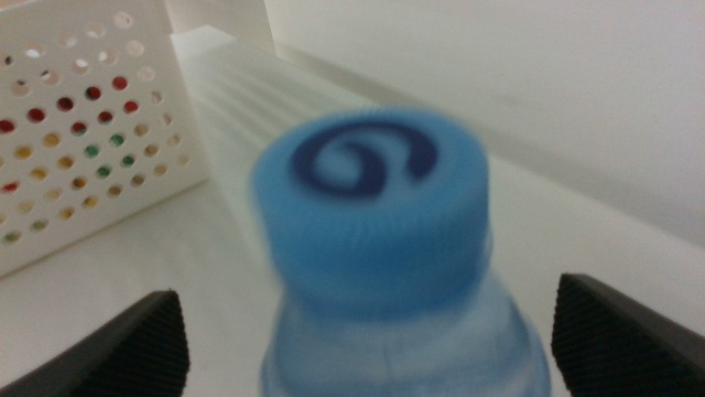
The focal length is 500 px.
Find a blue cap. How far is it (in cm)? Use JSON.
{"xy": [370, 178], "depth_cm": 32.1}
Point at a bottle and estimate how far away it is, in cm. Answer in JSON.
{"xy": [402, 324], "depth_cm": 24.3}
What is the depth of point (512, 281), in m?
0.237
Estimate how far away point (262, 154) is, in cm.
35.7
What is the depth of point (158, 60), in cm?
30.5
